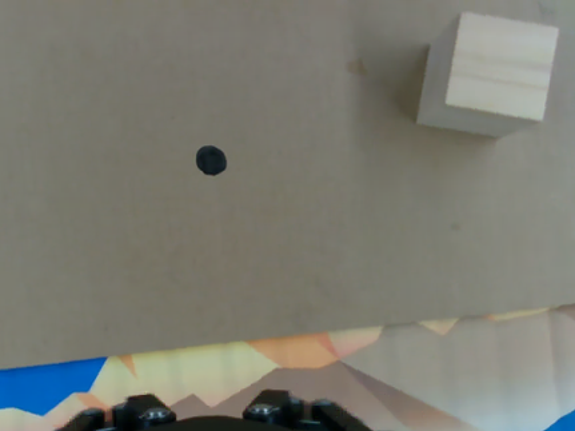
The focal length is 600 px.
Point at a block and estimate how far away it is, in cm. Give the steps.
Location: (488, 72)
Endpoints: (427, 65), (548, 86)
Size in the image = sqrt((548 - 427)**2 + (86 - 65)**2) = 123 px
Actual size ~ 7.8 cm
Distance = focal length * actual size / size in the image = 600 * 7.8 / 123 = 38.0 cm
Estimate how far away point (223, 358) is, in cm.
44.4
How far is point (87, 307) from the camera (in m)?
0.444
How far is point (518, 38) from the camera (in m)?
0.369
